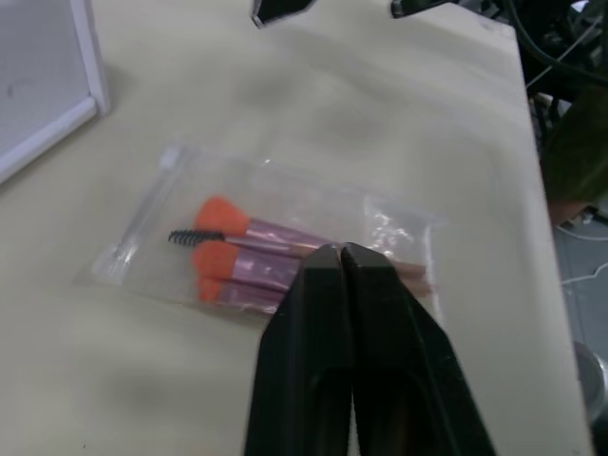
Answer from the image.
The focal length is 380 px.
- How far is the point at (55, 74) located from the point at (297, 218)?
A. 3.7 in
B. 2.6 in
C. 5.2 in
D. 7.3 in
- C.
- is the point at (74, 58) further away than 16 in from cam
A. Yes
B. No
- B.
- What's the depth to the point at (92, 282)?
A. 6.0 in
B. 10.9 in
C. 3.3 in
- A.
- Tell me the distance between the camera and the point at (220, 236).
A. 9.4 in
B. 6.7 in
- B.
- Estimate how far the point at (74, 58) lies from the point at (92, 282) in the physical scene.
A. 10.1 in
B. 4.3 in
C. 6.6 in
- B.
- Give the 3D distance separating the point at (197, 302) and the point at (220, 236).
A. 1.9 in
B. 1.3 in
- B.
